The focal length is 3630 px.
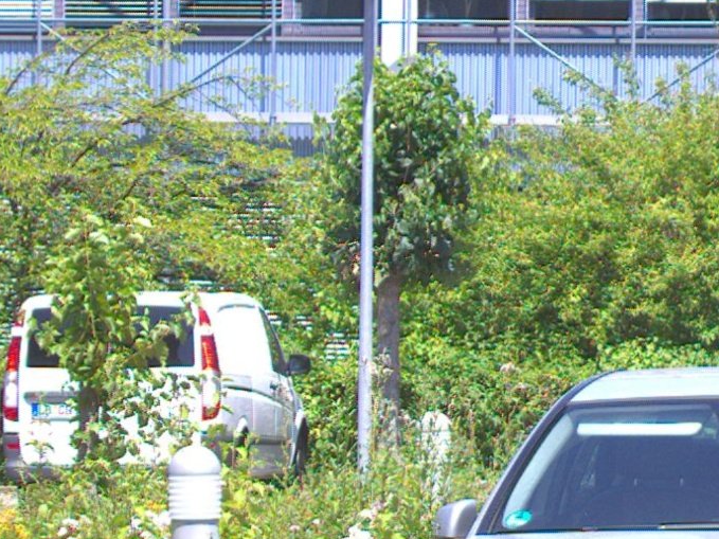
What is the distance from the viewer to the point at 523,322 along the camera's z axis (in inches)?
1429

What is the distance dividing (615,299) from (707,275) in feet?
3.70

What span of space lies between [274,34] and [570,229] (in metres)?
12.1

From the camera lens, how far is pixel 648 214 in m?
34.9

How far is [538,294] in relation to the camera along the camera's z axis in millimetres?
35478

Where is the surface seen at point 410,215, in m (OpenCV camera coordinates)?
(0.44, -0.46, 31.25)

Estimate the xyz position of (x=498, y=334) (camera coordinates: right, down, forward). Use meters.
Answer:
(1.39, 0.64, 36.38)

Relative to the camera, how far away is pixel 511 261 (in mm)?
36001

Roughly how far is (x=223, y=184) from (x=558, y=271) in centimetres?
416

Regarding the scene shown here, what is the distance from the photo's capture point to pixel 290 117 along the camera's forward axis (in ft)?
133

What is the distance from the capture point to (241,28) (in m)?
46.9

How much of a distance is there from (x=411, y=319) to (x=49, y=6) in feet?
54.6

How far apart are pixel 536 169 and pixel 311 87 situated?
2.73 meters

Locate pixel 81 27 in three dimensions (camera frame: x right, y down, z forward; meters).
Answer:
(-3.56, -3.08, 46.85)

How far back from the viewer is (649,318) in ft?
115

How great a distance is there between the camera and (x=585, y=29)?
46.0 meters

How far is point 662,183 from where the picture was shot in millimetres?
34715

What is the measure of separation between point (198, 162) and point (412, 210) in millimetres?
7664
